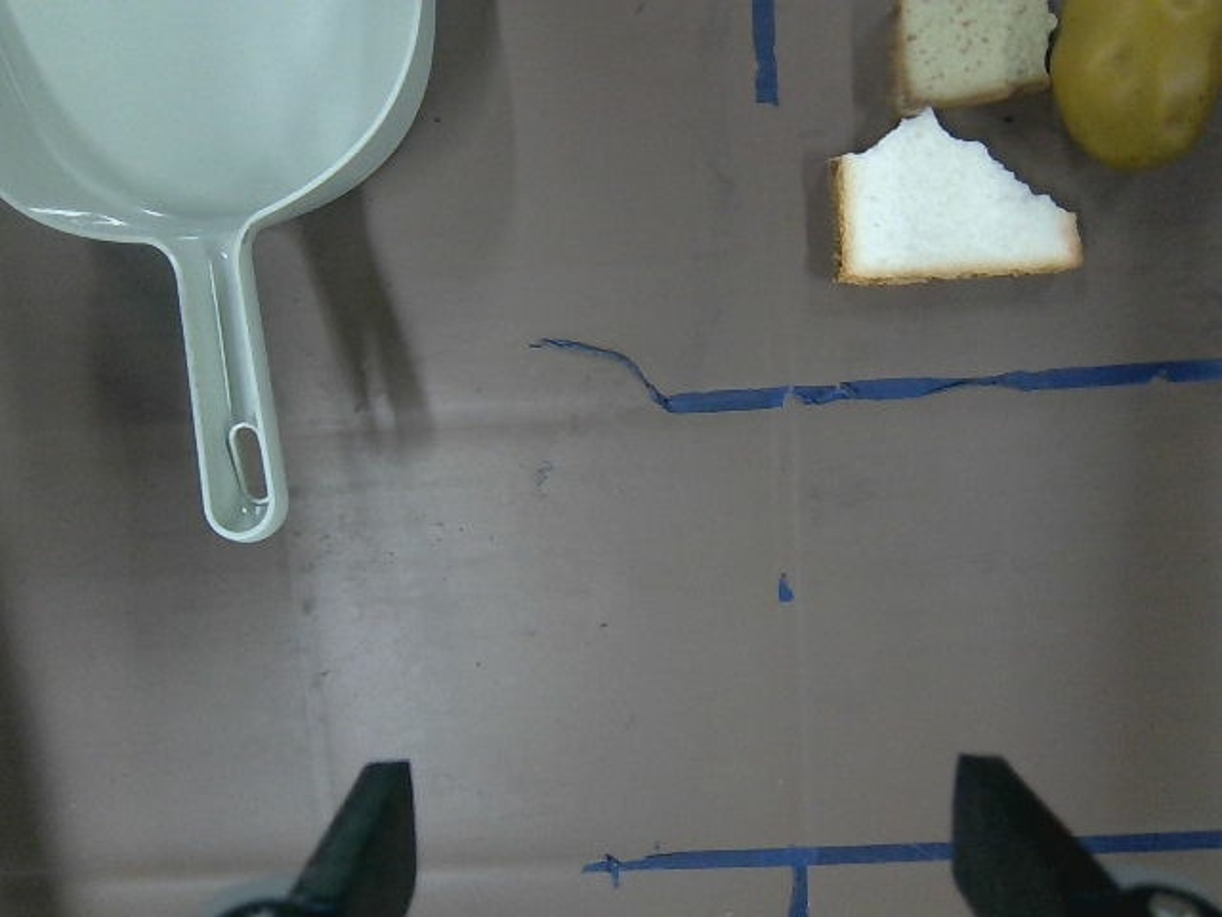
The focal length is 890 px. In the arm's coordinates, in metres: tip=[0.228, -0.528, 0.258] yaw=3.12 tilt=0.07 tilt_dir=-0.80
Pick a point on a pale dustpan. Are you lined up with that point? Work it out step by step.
Pale dustpan: at (176, 125)
Going straight down, the gripper lands at: (670, 540)
Gap right in the picture ≈ -0.229 m
Gap up in the picture ≈ 0.204 m
Picture right, in the arm's axes = (cos(yaw), sin(yaw)) = (cos(3.12), sin(3.12)) = (-1.000, 0.022)
Picture up, in the arm's axes = (-sin(yaw), cos(yaw)) = (-0.022, -1.000)
Move = gap right * picture right + gap up * picture up = -0.229 * (-1.000, 0.022) + 0.204 * (-0.022, -1.000) = (0.225, -0.209) m
New position = tip + move = (0.228, -0.528) + (0.225, -0.209) = (0.453, -0.737) m
Distance to move = sqrt(0.225^2 + (-0.209)^2) = 0.307 m
Lined up (within 0.02 m)? 0.307 >= 0.02, so no
